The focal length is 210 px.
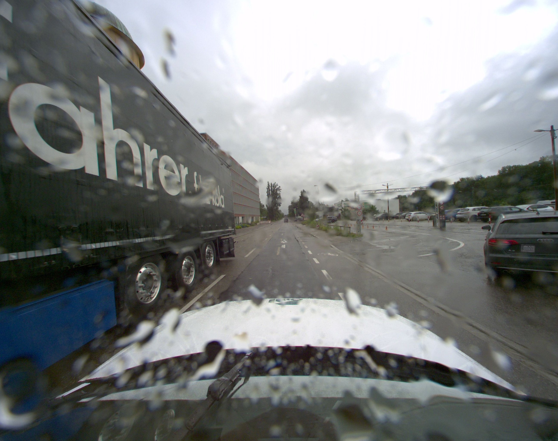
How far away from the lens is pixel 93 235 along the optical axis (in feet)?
7.53

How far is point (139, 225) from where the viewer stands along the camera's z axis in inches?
114

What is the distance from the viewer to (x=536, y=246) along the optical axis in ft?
12.9

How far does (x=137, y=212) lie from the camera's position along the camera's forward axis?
2922mm

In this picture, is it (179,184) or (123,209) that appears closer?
(123,209)

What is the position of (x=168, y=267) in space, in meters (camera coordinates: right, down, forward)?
(-2.04, 0.86, 3.75)

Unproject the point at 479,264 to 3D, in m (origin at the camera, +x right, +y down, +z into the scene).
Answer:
(4.18, 0.95, 4.44)

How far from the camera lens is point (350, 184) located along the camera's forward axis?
17.0 m

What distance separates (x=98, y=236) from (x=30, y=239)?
1.89 ft

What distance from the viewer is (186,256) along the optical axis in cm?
431

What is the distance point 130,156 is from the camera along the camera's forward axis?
9.47ft

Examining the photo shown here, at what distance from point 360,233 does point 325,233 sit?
480cm

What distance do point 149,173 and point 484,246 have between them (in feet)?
22.3

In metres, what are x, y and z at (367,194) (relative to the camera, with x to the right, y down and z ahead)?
(6.71, -1.91, 16.54)

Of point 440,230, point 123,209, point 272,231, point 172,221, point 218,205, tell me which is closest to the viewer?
point 123,209

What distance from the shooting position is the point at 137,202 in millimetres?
2830

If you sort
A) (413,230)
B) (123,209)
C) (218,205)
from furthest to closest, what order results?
1. (413,230)
2. (218,205)
3. (123,209)

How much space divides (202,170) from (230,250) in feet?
14.4

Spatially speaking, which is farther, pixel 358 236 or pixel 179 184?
pixel 358 236

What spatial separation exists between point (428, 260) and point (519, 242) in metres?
2.76

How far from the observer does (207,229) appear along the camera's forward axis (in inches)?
219

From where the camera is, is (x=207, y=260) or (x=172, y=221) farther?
(x=207, y=260)

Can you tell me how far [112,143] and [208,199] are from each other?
3226mm
